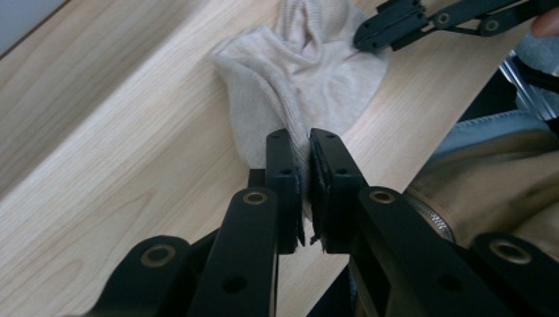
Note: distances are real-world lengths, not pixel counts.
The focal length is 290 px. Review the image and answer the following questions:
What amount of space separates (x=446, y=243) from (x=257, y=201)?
0.044 meters

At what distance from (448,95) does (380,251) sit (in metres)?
0.198

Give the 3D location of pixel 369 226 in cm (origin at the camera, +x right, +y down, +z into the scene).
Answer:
(2.1, 1.6, 6.8)

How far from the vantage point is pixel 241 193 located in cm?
7.8

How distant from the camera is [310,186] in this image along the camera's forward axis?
0.336 ft

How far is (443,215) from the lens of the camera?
0.799 ft

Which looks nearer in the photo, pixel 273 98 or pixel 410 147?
pixel 273 98

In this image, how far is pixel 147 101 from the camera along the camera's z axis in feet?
0.517

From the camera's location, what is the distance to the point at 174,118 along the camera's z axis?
162 millimetres

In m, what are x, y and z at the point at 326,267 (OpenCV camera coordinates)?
(0.031, 0.072, 0.189)

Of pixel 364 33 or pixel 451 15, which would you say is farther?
pixel 364 33

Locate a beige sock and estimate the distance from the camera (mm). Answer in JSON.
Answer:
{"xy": [303, 73], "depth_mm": 175}

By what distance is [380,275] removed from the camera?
70 mm

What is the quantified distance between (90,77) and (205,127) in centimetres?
6.4

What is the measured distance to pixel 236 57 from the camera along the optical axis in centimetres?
16.3

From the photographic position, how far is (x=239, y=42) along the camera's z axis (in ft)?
0.547

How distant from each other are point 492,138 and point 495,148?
0.014 m
